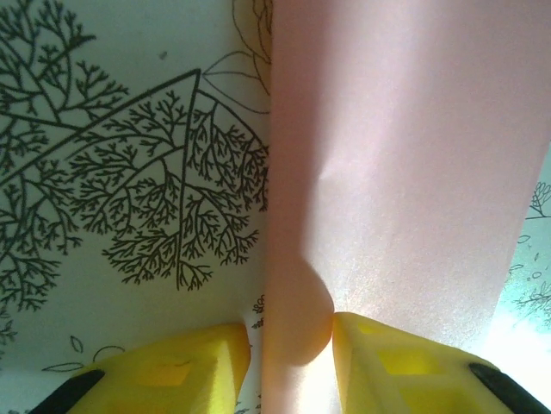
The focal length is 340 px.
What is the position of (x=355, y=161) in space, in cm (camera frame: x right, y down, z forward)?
(1.8, -1.1, 7.9)

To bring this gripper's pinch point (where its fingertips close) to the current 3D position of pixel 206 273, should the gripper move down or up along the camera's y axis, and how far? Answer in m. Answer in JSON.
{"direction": "up", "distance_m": 0.019}

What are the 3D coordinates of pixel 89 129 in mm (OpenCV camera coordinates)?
(-34, -14, 60)

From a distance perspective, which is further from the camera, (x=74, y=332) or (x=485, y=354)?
(x=485, y=354)

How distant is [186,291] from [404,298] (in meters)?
0.064

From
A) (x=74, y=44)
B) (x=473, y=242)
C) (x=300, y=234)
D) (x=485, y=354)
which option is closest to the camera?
(x=74, y=44)

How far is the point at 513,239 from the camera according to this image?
0.114 meters

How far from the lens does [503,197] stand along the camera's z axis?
0.337ft

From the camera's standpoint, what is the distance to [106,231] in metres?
0.068

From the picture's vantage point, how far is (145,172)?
6.6cm

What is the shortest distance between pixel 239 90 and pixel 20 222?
4.9 cm

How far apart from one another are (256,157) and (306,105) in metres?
0.015

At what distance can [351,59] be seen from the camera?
0.228ft

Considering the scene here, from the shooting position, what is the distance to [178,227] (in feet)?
0.239

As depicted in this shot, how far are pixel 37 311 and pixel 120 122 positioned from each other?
0.143 ft

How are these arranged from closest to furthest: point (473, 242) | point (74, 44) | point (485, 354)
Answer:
point (74, 44)
point (473, 242)
point (485, 354)

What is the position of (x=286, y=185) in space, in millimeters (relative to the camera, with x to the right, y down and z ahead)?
(2, -5, 75)

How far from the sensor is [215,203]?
0.242 feet

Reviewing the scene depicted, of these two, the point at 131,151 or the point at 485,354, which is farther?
the point at 485,354

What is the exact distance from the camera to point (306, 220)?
7.9 centimetres

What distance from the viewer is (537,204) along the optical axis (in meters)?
0.113

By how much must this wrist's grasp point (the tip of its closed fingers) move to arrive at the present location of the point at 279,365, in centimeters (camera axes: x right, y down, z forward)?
(-0.2, 1.1, 0.1)

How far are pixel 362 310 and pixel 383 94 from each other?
6.0 cm

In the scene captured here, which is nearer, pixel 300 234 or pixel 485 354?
pixel 300 234

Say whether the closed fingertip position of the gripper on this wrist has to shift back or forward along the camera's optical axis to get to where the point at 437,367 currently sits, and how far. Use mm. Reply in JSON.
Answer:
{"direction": "back", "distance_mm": 30}

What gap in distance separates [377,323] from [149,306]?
5.5 cm

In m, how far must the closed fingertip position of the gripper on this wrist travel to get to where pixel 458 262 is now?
0.059
